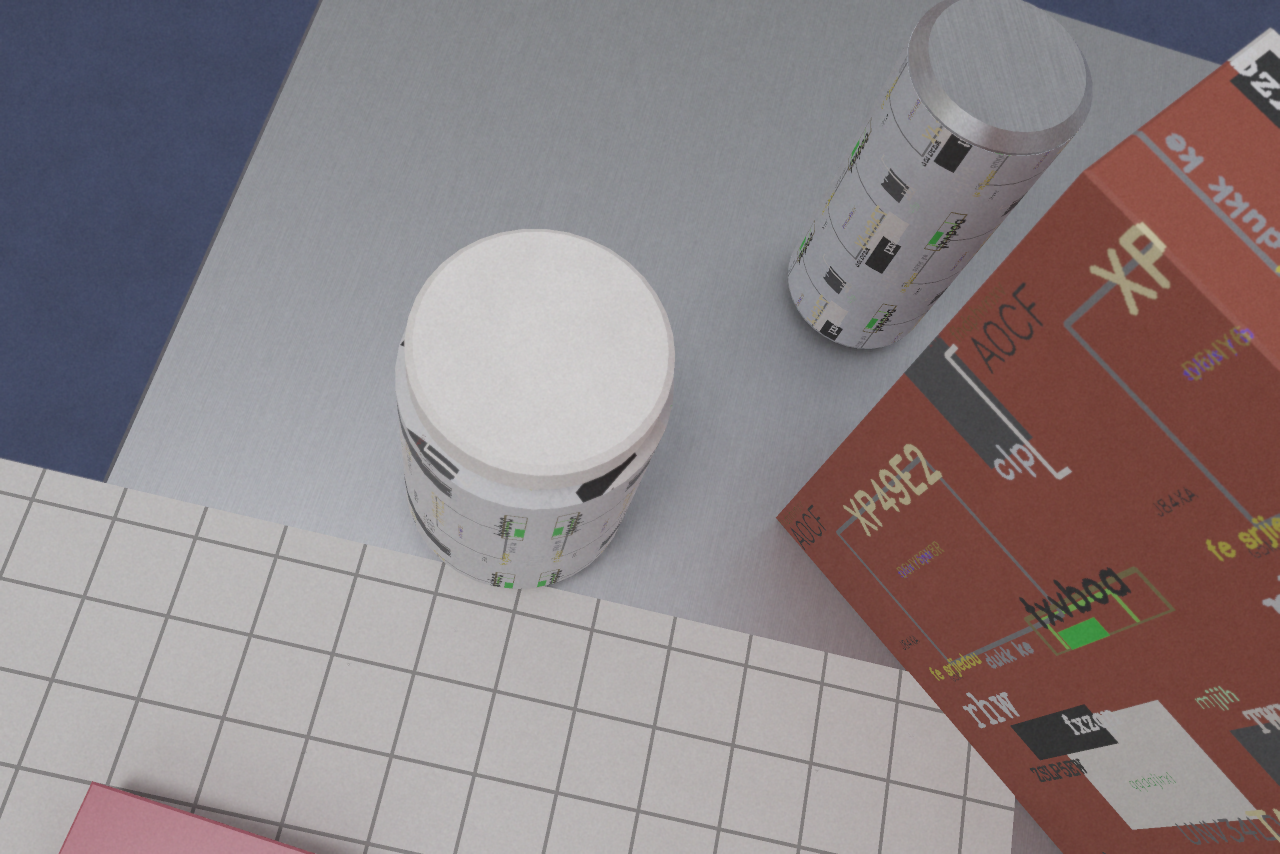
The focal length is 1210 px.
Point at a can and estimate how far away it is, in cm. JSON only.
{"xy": [938, 166], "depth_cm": 33.5}
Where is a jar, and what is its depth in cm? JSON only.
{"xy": [530, 403], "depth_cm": 29.2}
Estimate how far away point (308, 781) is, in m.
0.360
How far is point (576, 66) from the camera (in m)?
0.468
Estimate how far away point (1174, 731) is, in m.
0.295
